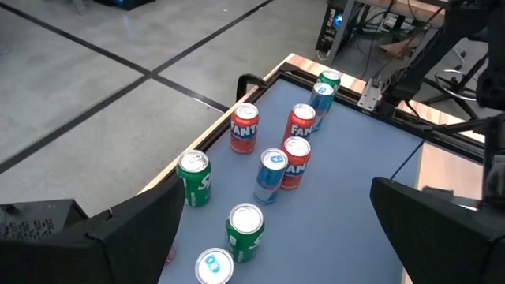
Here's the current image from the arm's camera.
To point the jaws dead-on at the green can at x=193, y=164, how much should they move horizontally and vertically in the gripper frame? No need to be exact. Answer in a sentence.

Move the gripper 13 cm to the left and 15 cm down.

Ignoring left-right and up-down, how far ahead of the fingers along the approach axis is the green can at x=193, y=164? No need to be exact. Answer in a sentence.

Counting only the direction the gripper points, the green can at x=193, y=164 is ahead of the jaw tips by 34 cm.

